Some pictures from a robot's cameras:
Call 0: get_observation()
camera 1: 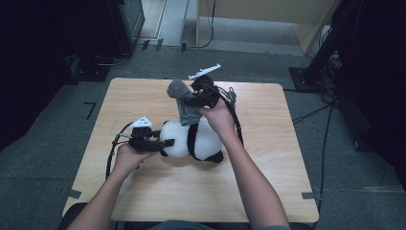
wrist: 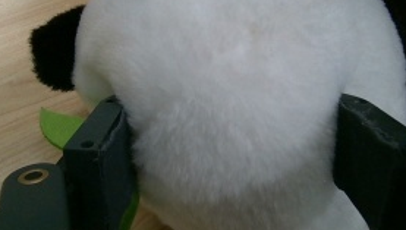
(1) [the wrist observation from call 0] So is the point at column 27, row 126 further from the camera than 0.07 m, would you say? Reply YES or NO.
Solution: YES
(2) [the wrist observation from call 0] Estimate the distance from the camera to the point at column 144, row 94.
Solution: about 0.098 m
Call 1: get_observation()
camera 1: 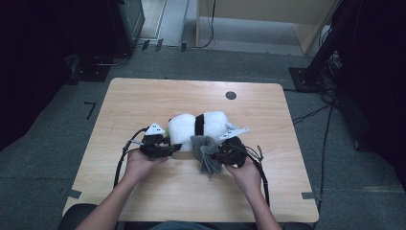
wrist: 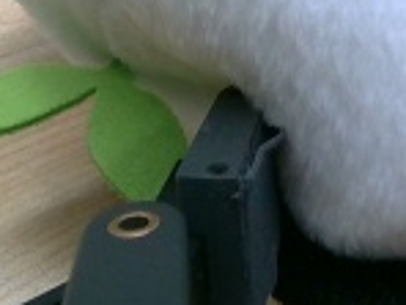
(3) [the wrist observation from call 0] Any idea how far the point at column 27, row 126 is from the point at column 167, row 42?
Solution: about 0.097 m
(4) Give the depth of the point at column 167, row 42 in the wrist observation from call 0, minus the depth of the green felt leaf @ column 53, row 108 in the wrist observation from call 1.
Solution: -0.059 m
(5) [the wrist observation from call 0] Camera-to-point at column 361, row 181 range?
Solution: about 0.077 m
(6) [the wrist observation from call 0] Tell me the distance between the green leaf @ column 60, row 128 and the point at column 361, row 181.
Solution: about 0.126 m
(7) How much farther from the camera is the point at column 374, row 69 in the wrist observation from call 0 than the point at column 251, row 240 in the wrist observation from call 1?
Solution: 0.037 m
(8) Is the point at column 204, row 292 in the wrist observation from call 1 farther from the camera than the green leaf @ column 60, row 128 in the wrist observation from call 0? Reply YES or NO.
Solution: NO
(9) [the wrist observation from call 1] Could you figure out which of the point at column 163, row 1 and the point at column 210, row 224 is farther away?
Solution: the point at column 163, row 1
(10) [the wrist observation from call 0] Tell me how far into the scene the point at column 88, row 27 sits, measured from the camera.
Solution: about 0.115 m
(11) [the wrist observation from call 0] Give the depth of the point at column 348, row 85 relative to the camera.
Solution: about 0.109 m
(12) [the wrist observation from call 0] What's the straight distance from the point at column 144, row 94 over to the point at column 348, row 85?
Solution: about 0.069 m
